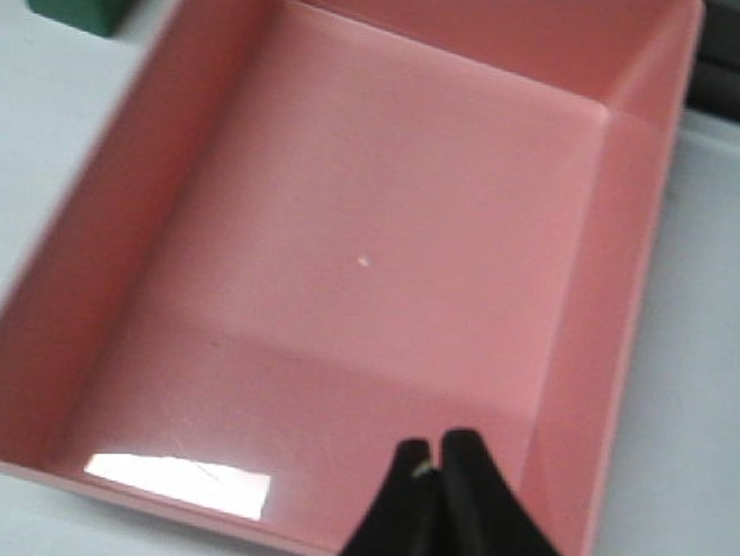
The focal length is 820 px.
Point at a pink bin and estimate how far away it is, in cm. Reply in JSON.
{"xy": [355, 226], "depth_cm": 44.8}
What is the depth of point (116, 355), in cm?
39.8
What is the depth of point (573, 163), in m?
0.490
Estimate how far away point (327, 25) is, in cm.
49.4
